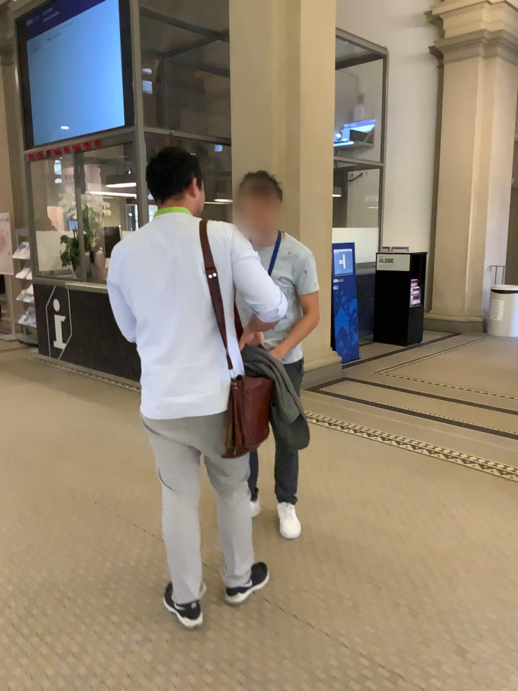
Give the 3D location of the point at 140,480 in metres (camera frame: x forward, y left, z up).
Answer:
(3.56, 0.75, -0.86)

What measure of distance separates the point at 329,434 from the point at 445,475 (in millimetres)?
1001

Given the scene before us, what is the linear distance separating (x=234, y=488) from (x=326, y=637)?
0.65 meters

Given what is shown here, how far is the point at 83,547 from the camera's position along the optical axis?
9.21ft

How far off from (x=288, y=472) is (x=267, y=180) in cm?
131

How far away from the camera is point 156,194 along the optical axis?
2.02 m

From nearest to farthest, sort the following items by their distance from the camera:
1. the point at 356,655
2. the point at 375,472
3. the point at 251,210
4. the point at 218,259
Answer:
the point at 218,259 < the point at 356,655 < the point at 251,210 < the point at 375,472

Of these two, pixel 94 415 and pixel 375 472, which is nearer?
pixel 375 472

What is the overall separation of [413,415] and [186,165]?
10.8 ft

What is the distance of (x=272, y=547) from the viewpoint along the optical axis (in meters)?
2.79

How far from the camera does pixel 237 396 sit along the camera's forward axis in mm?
2018

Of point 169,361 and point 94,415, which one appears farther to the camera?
point 94,415

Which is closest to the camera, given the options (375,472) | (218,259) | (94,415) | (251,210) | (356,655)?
(218,259)

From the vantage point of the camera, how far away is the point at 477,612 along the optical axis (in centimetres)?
231

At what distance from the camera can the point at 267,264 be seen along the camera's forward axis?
2.63m

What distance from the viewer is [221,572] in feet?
7.79

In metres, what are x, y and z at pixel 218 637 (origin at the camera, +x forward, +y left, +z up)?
(2.16, 0.16, -1.11)

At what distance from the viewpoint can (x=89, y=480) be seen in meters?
3.57

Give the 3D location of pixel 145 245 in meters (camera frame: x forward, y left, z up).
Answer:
(1.98, 0.40, 0.34)

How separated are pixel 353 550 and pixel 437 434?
1784 mm

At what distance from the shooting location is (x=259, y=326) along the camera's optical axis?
7.31ft

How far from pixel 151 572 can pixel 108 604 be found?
0.27 meters

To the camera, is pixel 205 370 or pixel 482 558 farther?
pixel 482 558
